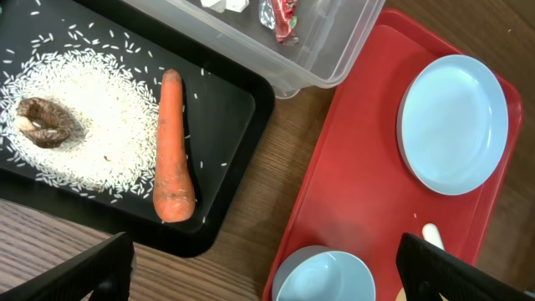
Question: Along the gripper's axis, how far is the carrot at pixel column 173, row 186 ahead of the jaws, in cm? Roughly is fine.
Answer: 14 centimeters

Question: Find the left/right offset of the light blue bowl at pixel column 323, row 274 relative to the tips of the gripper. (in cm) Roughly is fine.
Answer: right by 7 centimeters

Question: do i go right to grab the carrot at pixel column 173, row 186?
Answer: no

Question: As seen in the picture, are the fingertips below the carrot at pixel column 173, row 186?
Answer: yes

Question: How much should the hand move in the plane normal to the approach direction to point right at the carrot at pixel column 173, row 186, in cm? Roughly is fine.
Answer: left by 9 centimeters, down by 7 centimeters

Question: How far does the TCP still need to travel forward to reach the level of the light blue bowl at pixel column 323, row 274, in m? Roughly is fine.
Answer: 0.16 meters

